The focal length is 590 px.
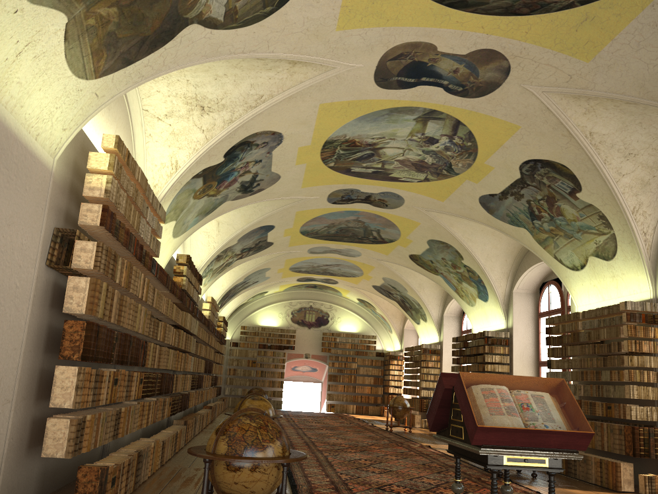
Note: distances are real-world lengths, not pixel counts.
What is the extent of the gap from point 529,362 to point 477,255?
404 centimetres

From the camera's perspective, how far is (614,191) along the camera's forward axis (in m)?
12.4

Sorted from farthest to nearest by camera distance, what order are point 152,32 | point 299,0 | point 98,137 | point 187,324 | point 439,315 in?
point 439,315, point 187,324, point 98,137, point 299,0, point 152,32

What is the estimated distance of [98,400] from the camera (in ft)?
25.6

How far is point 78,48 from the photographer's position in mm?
6400

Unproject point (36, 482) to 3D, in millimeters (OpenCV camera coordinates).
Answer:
(-3824, 3077, 7618)

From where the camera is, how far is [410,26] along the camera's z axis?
9475 millimetres

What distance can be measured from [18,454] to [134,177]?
13.3ft

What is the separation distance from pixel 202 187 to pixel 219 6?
19.7 feet

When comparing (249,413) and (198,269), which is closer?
(249,413)

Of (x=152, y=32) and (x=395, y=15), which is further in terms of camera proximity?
(x=395, y=15)

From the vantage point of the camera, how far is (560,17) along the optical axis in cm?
895

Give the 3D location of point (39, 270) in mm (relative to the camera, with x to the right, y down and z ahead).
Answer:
(-3533, 287, 7163)

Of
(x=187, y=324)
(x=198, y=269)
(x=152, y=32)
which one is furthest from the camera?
(x=198, y=269)

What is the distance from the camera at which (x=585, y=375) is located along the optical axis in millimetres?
13537

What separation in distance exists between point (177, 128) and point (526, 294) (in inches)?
548

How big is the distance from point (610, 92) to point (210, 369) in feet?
63.6

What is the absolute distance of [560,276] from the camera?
52.9 ft

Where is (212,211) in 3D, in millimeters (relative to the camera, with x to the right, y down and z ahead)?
(-3028, -919, 15285)

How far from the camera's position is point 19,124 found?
20.0ft

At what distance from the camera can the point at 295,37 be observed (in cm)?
917

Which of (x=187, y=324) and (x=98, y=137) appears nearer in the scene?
(x=98, y=137)

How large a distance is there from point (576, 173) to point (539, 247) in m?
3.91
